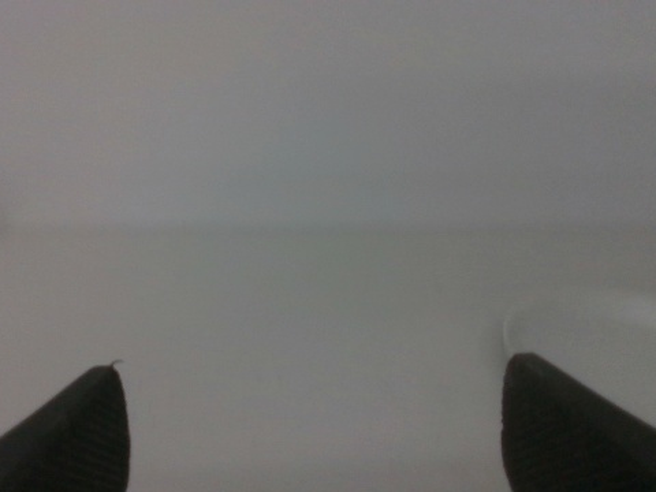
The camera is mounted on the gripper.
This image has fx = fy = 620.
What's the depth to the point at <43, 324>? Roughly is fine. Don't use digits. Forty-seven centimetres
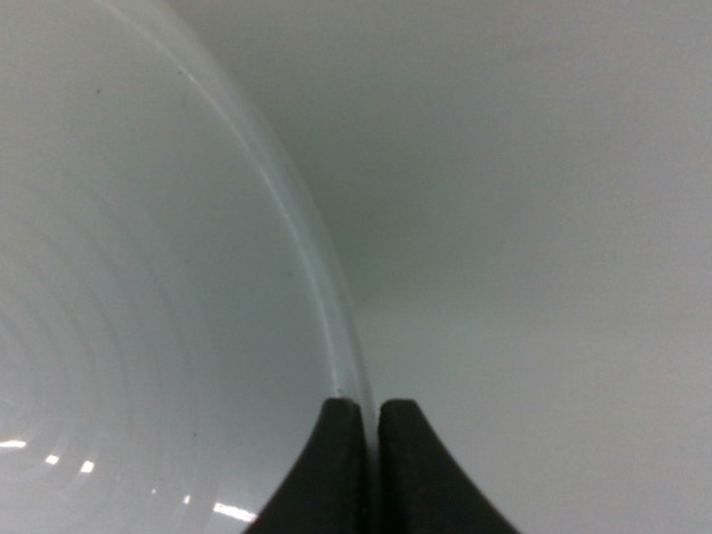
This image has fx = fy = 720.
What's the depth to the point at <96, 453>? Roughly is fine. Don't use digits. Seventeen centimetres
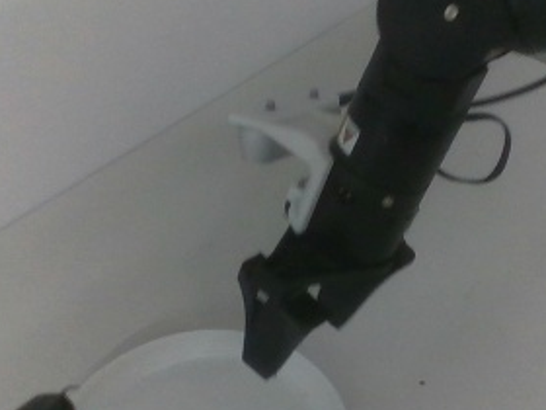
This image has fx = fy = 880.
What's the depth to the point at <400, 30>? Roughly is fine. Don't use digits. Forty centimetres
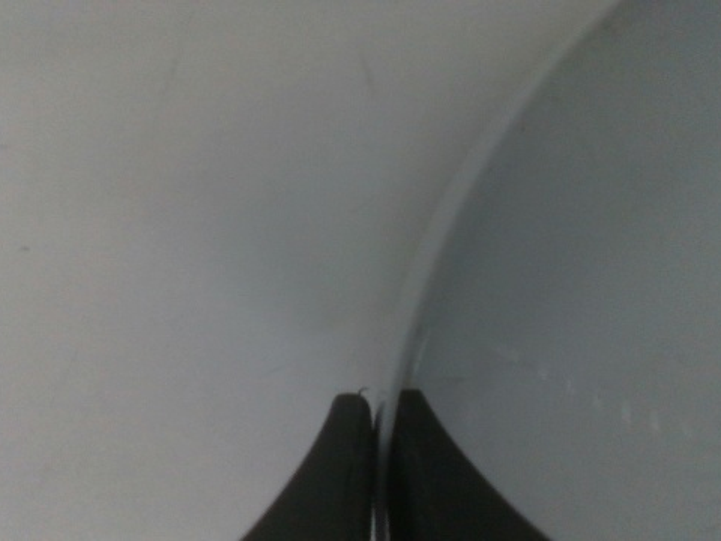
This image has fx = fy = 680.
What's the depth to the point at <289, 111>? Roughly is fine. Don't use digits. Thirteen centimetres
